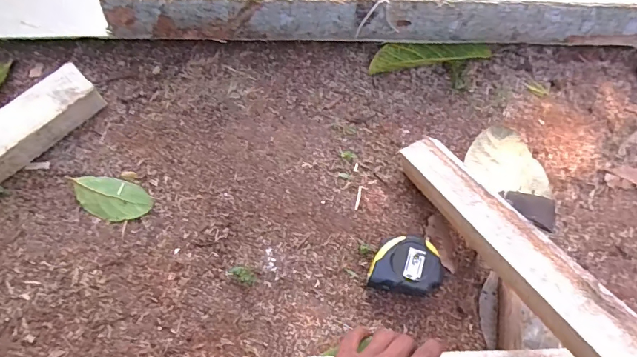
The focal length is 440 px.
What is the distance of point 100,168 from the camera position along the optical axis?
0.54m

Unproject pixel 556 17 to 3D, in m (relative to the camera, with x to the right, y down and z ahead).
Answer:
(0.318, -0.216, 0.595)

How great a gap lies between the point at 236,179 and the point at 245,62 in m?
0.17

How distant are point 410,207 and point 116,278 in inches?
14.14

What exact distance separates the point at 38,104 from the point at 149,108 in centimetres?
12.6

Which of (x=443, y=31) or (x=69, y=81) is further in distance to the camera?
(x=443, y=31)

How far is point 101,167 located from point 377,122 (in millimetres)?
362

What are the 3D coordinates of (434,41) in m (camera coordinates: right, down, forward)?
(0.159, -0.189, 0.608)

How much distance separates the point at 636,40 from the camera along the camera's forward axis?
0.63 m

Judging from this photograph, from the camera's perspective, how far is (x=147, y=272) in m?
0.50

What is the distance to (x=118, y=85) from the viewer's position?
1.909 feet

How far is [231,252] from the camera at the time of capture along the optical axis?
51.5 centimetres

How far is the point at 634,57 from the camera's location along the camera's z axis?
65.4 cm

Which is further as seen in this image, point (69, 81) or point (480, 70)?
point (480, 70)

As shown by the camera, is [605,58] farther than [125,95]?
Yes

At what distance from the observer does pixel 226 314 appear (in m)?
0.49

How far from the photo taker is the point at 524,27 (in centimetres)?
60.0

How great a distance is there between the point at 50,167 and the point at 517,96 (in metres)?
0.63

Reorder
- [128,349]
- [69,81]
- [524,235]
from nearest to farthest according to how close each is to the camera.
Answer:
[524,235]
[128,349]
[69,81]

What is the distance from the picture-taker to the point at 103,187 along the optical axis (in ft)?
1.73

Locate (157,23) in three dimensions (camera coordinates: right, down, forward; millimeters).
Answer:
(-208, -200, 562)

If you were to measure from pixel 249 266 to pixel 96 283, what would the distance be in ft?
0.57

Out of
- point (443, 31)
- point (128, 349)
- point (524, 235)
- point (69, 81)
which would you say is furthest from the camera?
point (443, 31)
